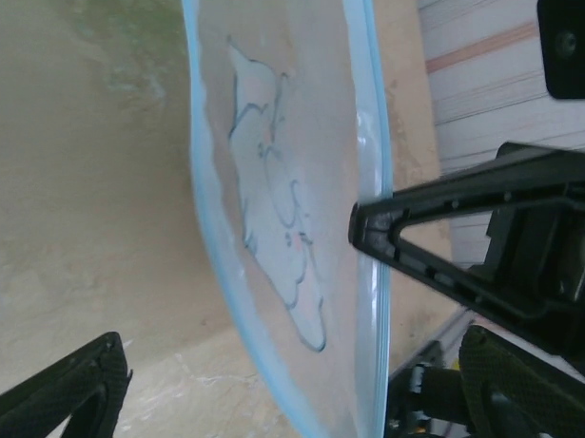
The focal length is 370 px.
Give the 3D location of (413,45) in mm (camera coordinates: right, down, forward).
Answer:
(211, -305, 647)

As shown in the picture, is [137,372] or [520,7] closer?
[137,372]

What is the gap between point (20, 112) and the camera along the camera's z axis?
0.18 m

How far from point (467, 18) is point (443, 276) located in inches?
29.58

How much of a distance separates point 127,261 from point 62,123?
8.5cm

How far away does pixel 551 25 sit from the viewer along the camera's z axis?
139mm

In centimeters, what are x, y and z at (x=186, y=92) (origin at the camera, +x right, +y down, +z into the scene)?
(-7.6, -9.2, 26.6)

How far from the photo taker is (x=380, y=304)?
0.474ft

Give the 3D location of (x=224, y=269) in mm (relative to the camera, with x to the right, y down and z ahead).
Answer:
(-50, 37, 272)

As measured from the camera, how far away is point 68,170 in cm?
20.0

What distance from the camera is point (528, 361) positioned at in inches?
2.91

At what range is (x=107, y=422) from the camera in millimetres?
85

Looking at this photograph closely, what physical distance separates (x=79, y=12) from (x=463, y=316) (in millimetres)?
724

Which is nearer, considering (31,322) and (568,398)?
(568,398)

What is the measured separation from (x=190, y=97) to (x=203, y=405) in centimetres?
21.7

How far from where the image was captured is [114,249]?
21.5 centimetres

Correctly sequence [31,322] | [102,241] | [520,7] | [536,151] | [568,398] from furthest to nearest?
[520,7] > [102,241] > [31,322] > [536,151] > [568,398]

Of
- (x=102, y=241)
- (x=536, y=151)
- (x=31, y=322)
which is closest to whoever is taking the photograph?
(x=536, y=151)

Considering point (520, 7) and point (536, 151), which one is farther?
point (520, 7)

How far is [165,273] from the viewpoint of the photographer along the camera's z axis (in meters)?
0.24

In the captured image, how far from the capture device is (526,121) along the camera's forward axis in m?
0.66

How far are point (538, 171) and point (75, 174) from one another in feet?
0.71

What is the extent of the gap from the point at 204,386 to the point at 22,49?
228 millimetres
